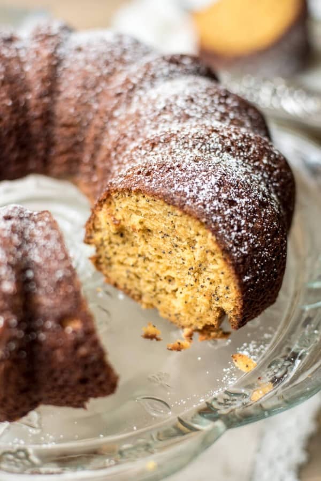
measured depth of the cake crumb seen at x=212, y=334: 0.441 metres.
real distance the cake crumb seen at x=212, y=334 to the spot at pixel x=50, y=256: 0.107 metres.
the spot at pixel x=168, y=114 camera range: 0.453 metres.
camera depth of the spot at pixel x=176, y=116: 0.450 metres.
the spot at pixel x=107, y=62 distance from lens: 0.487 metres.
the spot at pixel x=50, y=256 distance from viewpoint: 0.375 metres.
range the spot at pixel x=168, y=114 to the spot at pixel x=176, y=116: 0.005 metres.
